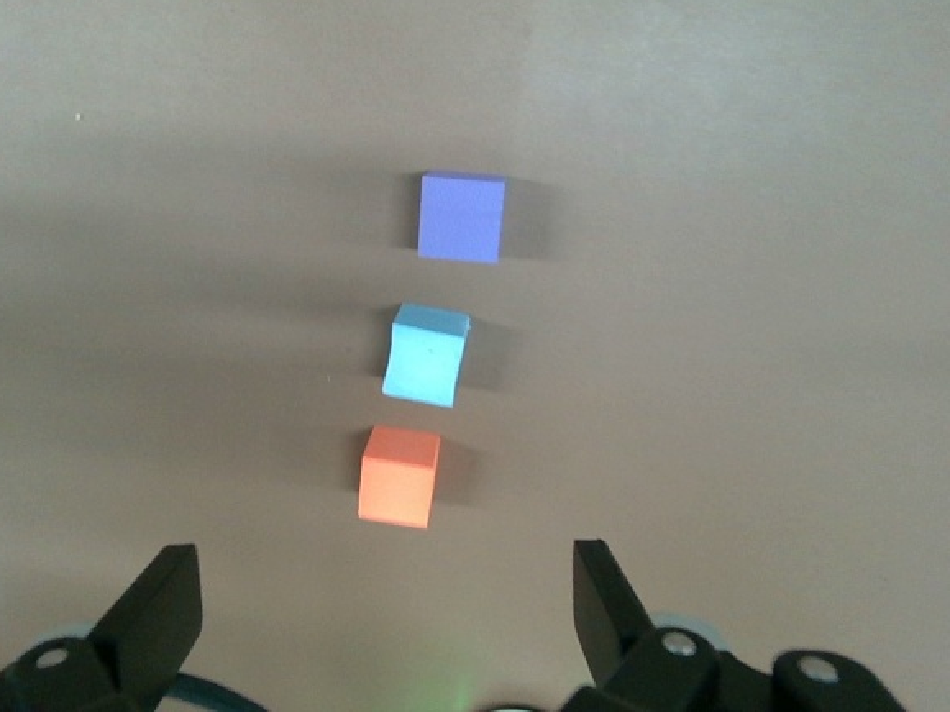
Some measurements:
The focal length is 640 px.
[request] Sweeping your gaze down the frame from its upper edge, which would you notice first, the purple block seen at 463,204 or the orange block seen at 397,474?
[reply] the purple block
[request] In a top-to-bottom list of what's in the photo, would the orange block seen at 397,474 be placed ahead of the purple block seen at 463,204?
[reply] no
